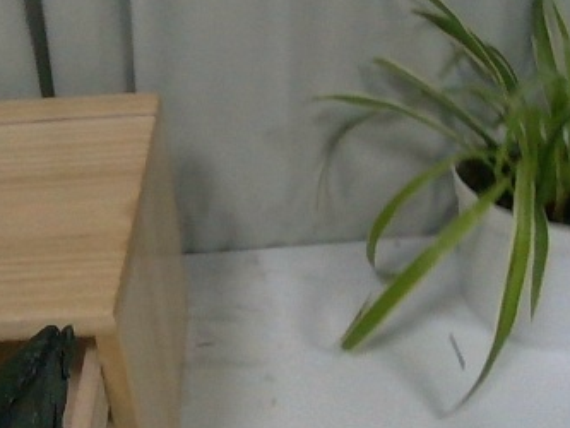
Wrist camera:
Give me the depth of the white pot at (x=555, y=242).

About 486 mm.

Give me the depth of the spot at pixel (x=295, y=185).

About 644 mm.

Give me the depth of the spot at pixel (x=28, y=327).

About 296 mm.

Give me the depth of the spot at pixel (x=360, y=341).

About 580 mm.

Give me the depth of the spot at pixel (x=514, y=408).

About 517 mm.

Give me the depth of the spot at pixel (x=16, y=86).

About 531 mm.

